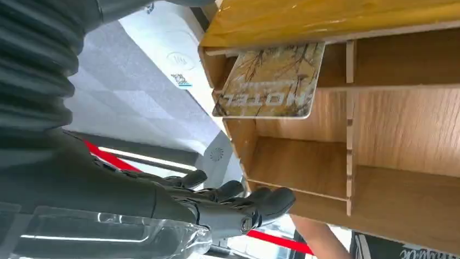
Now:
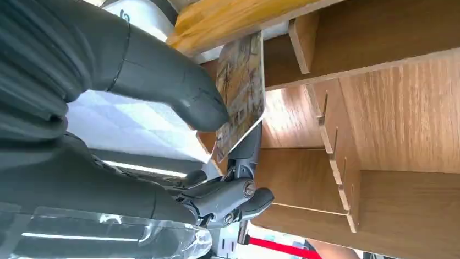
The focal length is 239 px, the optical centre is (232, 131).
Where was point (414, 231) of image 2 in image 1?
[399, 219]
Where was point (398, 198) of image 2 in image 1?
[387, 191]
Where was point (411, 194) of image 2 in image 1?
[399, 187]
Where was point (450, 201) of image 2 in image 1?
[432, 195]
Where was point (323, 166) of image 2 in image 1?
[323, 158]
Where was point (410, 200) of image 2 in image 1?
[397, 193]
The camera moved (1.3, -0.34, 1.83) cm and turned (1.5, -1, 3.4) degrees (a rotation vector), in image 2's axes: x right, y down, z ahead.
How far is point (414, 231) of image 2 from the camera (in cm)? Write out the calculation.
In image 1: (399, 219)
Lens distortion: small
With the camera's turn undone = (399, 219) rotated by (-1.5, 1, -3.4) degrees = (412, 217)
Parallax in y = 217 - 231 = -14 px
Pixels from centre = 217 - 131 = 86 px
Depth = (focal length · move down - pixels from centre · move ahead) / parallax = (239 · (-0.34) - 86 · 1.83) / (-14) = (-81.26 - 157.38) / (-14) = -238.64 / (-14) = 17.0 cm
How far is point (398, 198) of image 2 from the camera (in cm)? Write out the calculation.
In image 1: (387, 191)
Lens distortion: small
With the camera's turn undone = (387, 191) rotated by (-1.5, 1, -3.4) degrees = (398, 189)
Parallax in y = 189 - 198 = -9 px, too small to triangulate
Estimated depth ≈ 19.0 cm
